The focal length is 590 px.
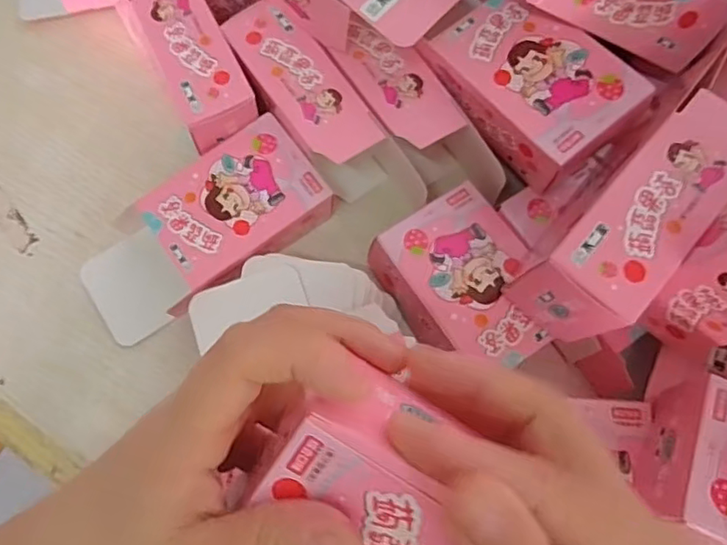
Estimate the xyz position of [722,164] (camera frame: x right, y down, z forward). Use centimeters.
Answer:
(17.0, -5.2, 29.5)

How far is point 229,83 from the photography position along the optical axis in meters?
0.35

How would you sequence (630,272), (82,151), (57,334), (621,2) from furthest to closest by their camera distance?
1. (82,151)
2. (57,334)
3. (621,2)
4. (630,272)

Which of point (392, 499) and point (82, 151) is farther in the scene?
point (82, 151)

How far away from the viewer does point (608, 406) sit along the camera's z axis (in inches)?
13.17

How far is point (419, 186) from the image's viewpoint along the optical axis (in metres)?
0.41

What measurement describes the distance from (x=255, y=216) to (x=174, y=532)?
8.39 inches

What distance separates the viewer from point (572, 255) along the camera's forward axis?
0.914 feet

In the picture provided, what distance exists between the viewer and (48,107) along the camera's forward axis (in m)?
0.42

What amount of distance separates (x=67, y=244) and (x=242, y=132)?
0.15 metres

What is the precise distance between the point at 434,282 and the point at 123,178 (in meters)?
0.24

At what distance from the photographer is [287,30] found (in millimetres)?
360

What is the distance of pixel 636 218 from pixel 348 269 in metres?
0.16

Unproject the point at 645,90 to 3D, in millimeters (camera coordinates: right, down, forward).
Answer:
(153, -100, 331)

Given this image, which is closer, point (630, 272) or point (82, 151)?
point (630, 272)

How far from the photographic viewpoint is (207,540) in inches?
6.81

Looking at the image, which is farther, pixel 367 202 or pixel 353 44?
pixel 367 202

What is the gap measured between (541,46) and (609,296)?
6.00 inches

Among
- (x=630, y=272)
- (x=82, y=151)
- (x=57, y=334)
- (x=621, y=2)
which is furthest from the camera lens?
(x=82, y=151)

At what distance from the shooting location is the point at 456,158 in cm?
41.6

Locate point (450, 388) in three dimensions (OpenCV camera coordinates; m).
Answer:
(0.028, 0.038, 0.200)

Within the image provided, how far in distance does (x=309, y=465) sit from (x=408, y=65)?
0.856 feet

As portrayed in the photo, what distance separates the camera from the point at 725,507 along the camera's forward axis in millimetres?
275
